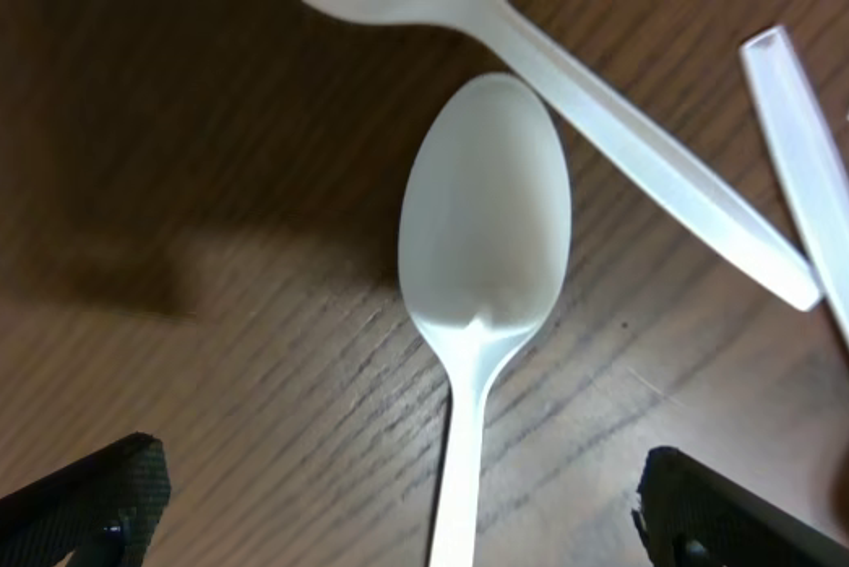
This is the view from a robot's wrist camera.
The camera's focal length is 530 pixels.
Prompt: Reading the photo as a north-up map, which of the white handle @ (460, 480) or the white spoon @ (486, 213) would you reach first when walking in from its northern edge?
Response: The white spoon

Prompt: If the photo is rotated 90 degrees clockwise, which ends up farther left: the white spoon @ (486, 213) or the white handle @ (460, 480)?
Response: The white handle

